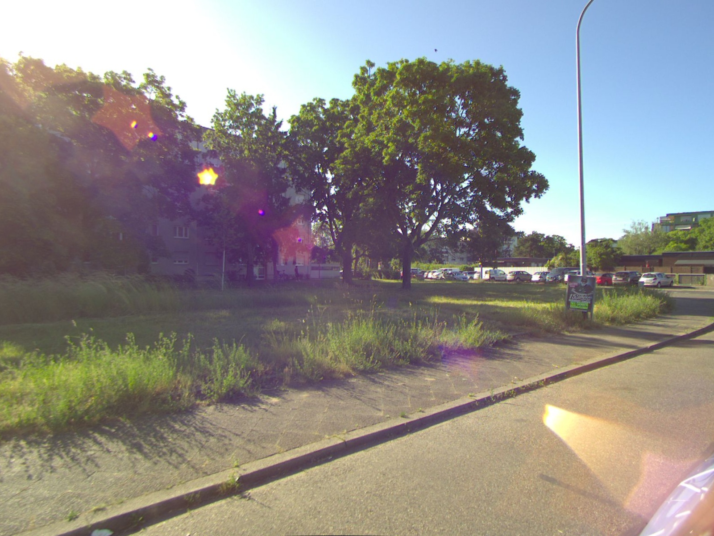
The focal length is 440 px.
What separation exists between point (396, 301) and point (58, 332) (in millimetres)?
11035

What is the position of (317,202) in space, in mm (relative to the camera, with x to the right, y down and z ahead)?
(-3307, -5349, 37180)

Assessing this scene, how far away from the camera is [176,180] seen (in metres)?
29.0

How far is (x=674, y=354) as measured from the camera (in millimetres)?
8142

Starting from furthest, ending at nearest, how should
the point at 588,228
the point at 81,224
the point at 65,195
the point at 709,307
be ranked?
1. the point at 81,224
2. the point at 65,195
3. the point at 709,307
4. the point at 588,228

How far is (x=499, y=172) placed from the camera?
950 inches

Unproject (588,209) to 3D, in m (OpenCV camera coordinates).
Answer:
(5.99, -1.45, 11.71)

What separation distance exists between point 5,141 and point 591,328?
22.9 m

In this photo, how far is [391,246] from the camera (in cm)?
4170

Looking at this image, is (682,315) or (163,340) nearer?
(163,340)

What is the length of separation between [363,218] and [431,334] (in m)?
21.4

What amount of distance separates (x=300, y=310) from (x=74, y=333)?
5994 mm

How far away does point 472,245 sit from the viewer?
29.2 metres

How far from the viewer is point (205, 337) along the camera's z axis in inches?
299

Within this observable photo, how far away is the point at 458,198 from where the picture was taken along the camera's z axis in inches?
1041

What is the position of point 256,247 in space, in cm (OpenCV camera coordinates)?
(-953, -190, 4146)

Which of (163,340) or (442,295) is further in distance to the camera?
(442,295)

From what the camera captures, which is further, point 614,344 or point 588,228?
point 588,228

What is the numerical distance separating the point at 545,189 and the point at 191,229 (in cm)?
3599

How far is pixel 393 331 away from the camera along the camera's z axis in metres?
7.80

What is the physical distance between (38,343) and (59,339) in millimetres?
359

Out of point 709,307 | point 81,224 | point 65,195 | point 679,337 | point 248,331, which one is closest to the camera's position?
point 248,331

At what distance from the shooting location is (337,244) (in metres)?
34.6
